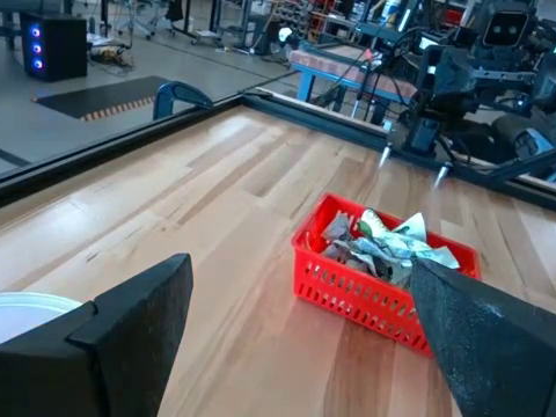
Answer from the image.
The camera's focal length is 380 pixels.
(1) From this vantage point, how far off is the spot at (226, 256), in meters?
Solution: I'd say 0.350 m.
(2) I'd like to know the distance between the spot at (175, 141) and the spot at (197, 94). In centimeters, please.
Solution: Straight line: 15.1 cm.
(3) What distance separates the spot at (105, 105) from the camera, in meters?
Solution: I'd say 2.587 m.
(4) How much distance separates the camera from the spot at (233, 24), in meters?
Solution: 4.333 m or so.
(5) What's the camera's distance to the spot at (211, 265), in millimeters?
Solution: That's 334 mm.
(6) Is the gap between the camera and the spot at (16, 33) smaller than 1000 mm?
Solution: No
